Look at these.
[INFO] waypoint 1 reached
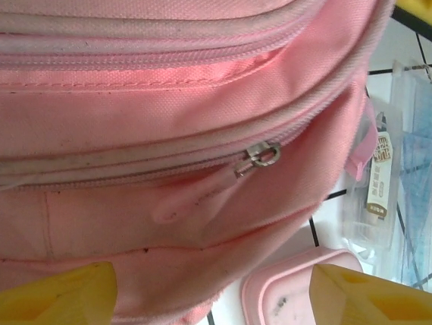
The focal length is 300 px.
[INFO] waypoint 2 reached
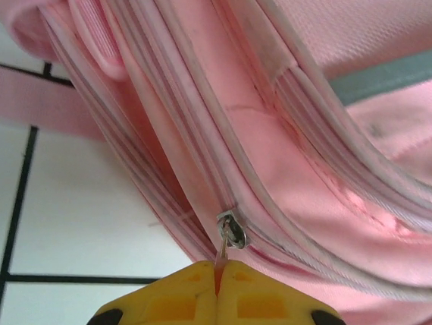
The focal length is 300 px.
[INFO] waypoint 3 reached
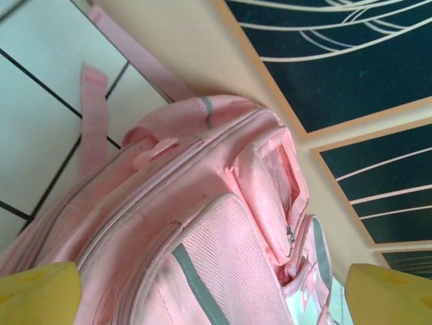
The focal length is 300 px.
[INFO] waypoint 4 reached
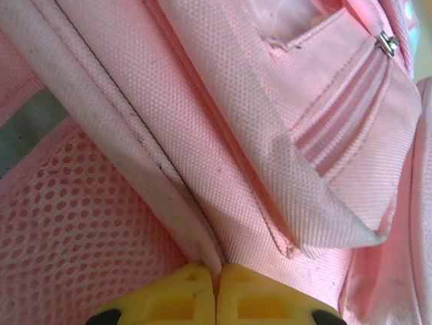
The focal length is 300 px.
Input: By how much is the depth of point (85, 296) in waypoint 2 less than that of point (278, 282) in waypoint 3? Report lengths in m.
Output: 0.111 meters.
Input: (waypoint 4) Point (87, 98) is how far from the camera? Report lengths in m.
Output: About 0.075 meters.
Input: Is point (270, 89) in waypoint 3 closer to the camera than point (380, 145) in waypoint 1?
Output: No.
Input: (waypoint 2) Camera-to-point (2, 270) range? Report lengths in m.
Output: About 0.133 meters.
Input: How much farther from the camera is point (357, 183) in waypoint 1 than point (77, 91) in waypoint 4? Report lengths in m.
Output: 0.184 meters.
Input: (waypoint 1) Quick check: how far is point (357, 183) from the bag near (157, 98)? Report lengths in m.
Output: About 0.216 meters.
